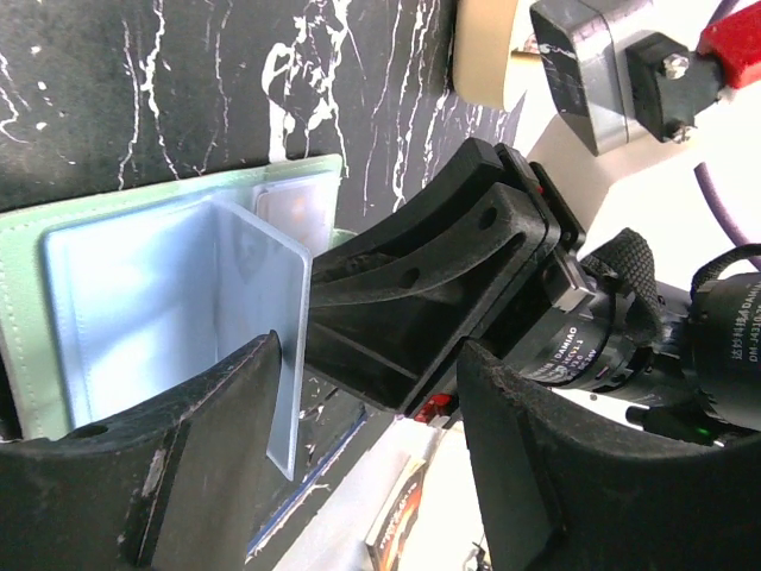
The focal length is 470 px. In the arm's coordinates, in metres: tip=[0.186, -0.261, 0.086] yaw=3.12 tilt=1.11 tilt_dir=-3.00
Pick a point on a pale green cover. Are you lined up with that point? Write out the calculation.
Pale green cover: at (27, 342)
Where the gripper would land, going straight down: (235, 296)
Gap right in the image ~ -0.057 m
Gap up in the image ~ 0.023 m, ignoring height (the point only appears below the landing spot because of the viewpoint)
Image right, in the arm's axes = (cos(yaw), sin(yaw)) = (cos(3.12), sin(3.12)) = (-1.000, 0.022)
Image up, in the arm's axes = (-sin(yaw), cos(yaw)) = (-0.022, -1.000)
Move = gap right * image right + gap up * image up = -0.057 * (-1.000, 0.022) + 0.023 * (-0.022, -1.000) = (0.056, -0.024) m
New position = tip + move = (0.186, -0.261) + (0.056, -0.024) = (0.242, -0.285) m
Length of the move = sqrt(0.056**2 + (-0.024)**2) = 0.061 m
Lined up (within 0.02 m)? 0.061 >= 0.02, so no
